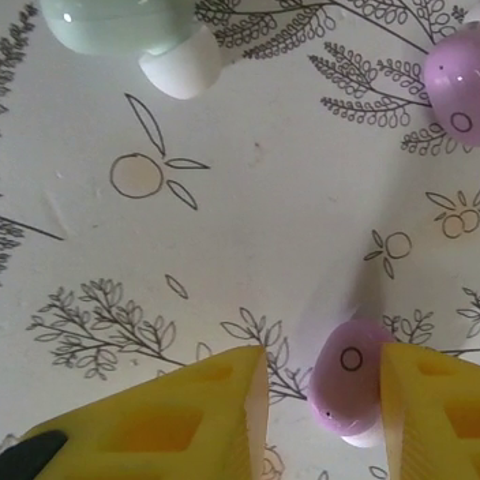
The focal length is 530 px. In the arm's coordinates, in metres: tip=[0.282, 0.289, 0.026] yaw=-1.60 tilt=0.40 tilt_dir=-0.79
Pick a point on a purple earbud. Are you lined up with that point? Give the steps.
Purple earbud: pixel (347, 377)
Where the gripper would land: (316, 356)
Error right in the picture ≈ 0.005 m
Error up in the picture ≈ -0.004 m
Picture right, in the arm's axes = (cos(yaw), sin(yaw)) = (cos(-1.60), sin(-1.60)) = (-0.029, -1.000)
Picture up, in the arm's axes = (-sin(yaw), cos(yaw)) = (1.000, -0.029)
Move = error right × picture right + error up × picture up = 0.005 × (-0.029, -1.000) + (-0.004) × (1.000, -0.029) = (-0.004, -0.005) m
New position = tip + move = (0.282, 0.289) + (-0.004, -0.005) = (0.278, 0.284) m
Distance to move = √((-0.004)² + (-0.005)²) = 0.006 m
Lined up (within 0.02 m)? 0.006 < 0.02, so yes
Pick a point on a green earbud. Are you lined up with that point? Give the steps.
Green earbud: pixel (109, 3)
Where the gripper would land: (316, 356)
Error right in the picture ≈ -0.031 m
Error up in the picture ≈ 0.061 m
Picture right, in the arm's axes = (cos(yaw), sin(yaw)) = (cos(-1.60), sin(-1.60)) = (-0.029, -1.000)
Picture up, in the arm's axes = (-sin(yaw), cos(yaw)) = (1.000, -0.029)
Move = error right × picture right + error up × picture up = -0.031 × (-0.029, -1.000) + 0.061 × (1.000, -0.029) = (0.062, 0.029) m
New position = tip + move = (0.282, 0.289) + (0.062, 0.029) = (0.344, 0.318) m
Distance to move = √(0.062² + 0.029²) = 0.068 m
Lined up (within 0.02 m)? 0.068 ≥ 0.02, so no
